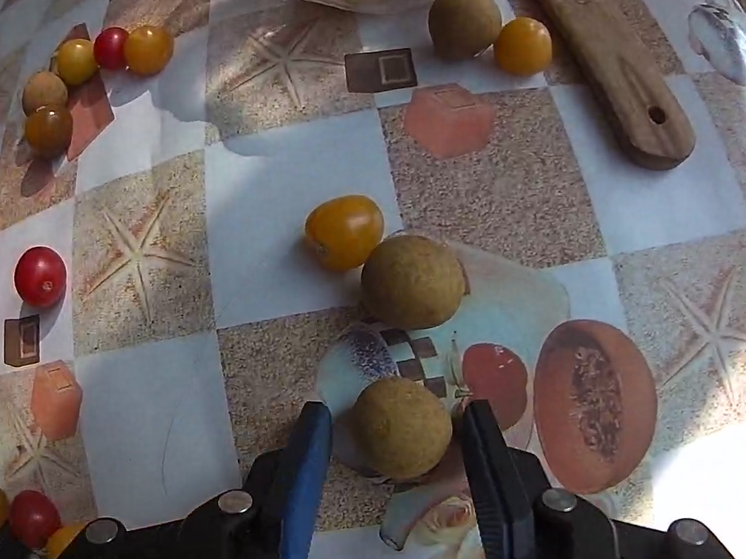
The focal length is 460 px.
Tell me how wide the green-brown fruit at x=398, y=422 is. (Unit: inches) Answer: Close to 0.9 inches.
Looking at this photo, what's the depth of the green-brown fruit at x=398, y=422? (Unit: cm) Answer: Maybe 10.9 centimetres.
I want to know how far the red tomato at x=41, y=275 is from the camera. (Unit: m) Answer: Its depth is about 0.127 metres.
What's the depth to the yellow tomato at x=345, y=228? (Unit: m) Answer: That's 0.122 metres.
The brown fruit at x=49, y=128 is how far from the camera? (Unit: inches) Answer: Around 5.4 inches.
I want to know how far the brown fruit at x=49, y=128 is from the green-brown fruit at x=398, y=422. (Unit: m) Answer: Around 0.178 metres.
